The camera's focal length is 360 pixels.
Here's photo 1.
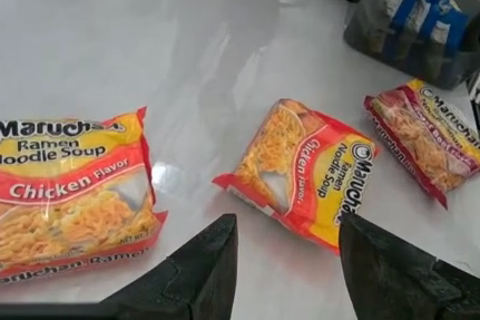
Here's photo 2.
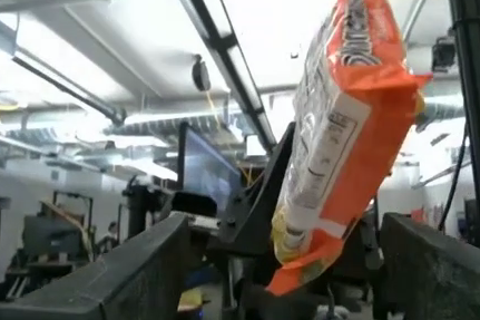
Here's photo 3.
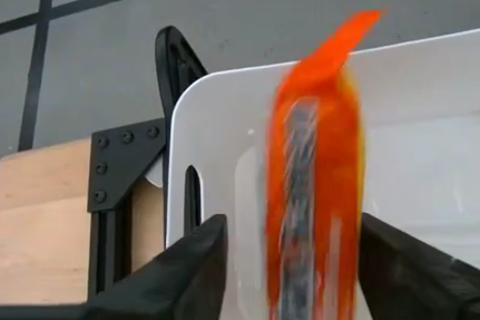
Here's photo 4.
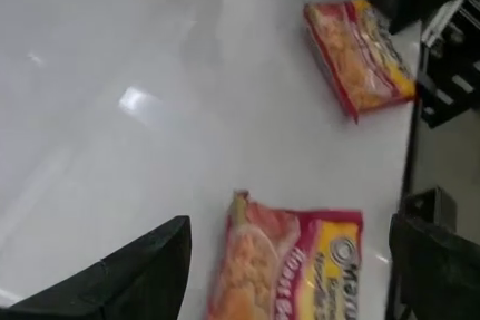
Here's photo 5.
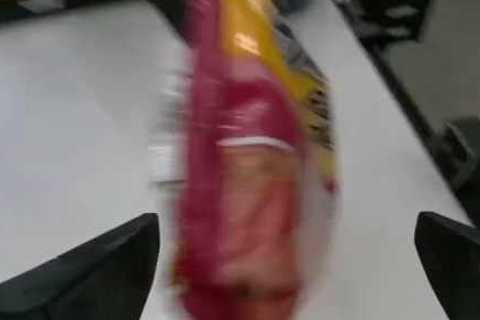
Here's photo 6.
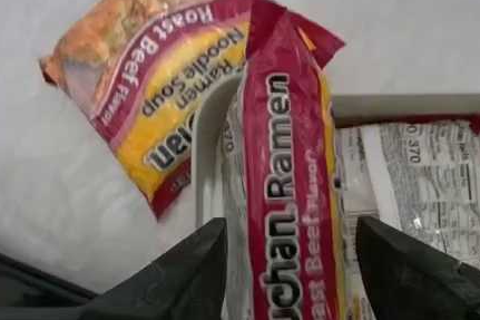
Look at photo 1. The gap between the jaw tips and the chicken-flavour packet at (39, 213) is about 6.8 inches.
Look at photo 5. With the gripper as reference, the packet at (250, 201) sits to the left.
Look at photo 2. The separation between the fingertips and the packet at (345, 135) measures 1.4 inches.
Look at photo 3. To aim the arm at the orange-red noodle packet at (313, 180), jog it 0.2 inches right and 0.8 inches up.
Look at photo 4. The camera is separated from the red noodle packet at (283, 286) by 9.1 inches.
